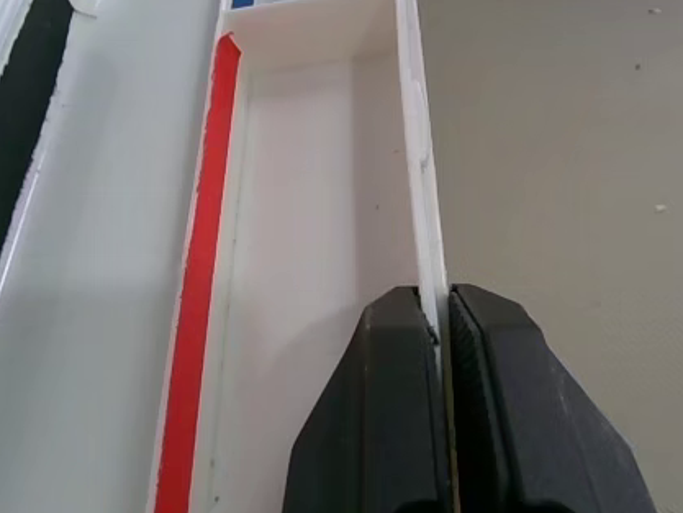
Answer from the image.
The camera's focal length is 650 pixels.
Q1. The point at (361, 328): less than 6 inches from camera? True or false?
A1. true

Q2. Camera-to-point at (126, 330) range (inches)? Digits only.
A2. 4.8

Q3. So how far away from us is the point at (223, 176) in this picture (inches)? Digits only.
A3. 5.2

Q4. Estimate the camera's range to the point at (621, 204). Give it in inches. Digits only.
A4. 4.6

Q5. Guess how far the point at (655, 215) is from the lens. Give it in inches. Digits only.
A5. 4.6

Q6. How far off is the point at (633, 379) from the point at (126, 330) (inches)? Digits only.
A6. 3.5

